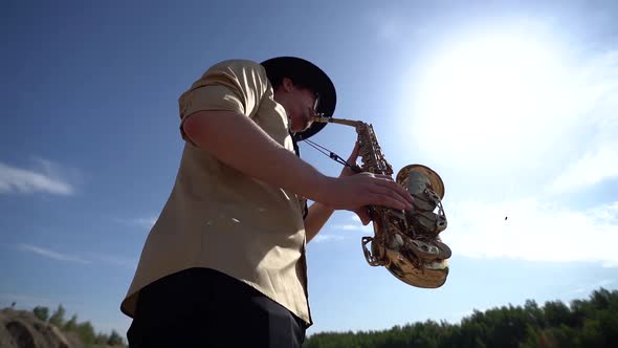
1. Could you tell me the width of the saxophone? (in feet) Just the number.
0.8
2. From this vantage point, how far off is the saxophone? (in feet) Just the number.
4.3
